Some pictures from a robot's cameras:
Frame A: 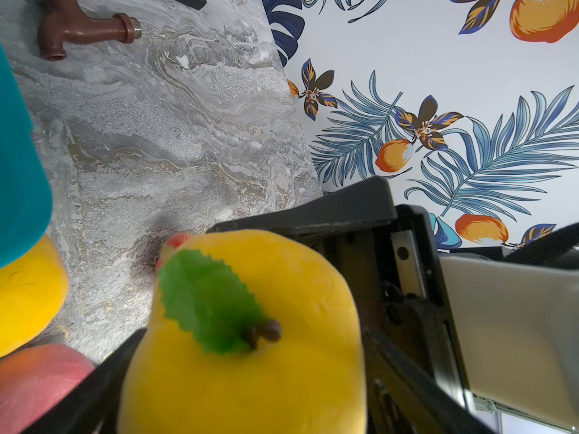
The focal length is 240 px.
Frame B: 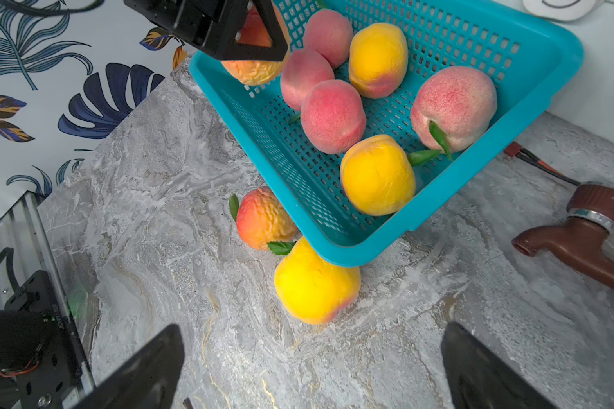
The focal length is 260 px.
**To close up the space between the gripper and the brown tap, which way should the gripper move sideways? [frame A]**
left

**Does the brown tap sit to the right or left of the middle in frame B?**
right

